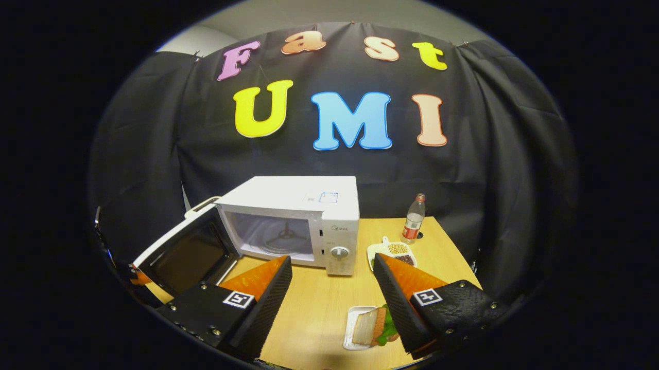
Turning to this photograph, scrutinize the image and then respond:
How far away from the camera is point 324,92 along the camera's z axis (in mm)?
617

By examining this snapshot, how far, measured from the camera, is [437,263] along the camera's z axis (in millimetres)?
417

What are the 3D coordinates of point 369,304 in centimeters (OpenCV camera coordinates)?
(10.3, 35.3, 32.1)

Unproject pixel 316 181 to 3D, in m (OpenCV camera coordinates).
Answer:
(-0.050, -0.026, 0.594)

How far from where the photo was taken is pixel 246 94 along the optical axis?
611 mm

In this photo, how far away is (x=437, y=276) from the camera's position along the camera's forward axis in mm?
364

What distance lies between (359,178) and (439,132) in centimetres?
48.1

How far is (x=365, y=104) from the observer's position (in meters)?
0.630

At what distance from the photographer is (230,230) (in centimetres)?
44.7

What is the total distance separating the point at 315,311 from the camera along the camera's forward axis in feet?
1.013

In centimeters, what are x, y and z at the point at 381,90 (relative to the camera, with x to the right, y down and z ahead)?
(23.3, -50.7, 59.7)

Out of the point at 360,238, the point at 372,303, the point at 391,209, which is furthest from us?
the point at 391,209

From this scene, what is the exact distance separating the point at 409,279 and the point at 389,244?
0.503 meters

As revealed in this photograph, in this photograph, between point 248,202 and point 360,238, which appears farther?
point 360,238

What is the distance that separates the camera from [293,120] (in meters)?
0.666

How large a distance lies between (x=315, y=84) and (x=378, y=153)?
1.521 feet

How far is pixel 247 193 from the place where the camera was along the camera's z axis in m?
0.479

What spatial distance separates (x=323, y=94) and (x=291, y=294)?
0.863 meters

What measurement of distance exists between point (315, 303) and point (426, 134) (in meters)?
0.861

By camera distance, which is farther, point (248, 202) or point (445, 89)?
point (445, 89)

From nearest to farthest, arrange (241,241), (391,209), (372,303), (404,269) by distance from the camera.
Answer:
(404,269) < (372,303) < (241,241) < (391,209)

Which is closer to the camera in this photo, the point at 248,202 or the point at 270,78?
the point at 248,202

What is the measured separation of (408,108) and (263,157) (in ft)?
2.410
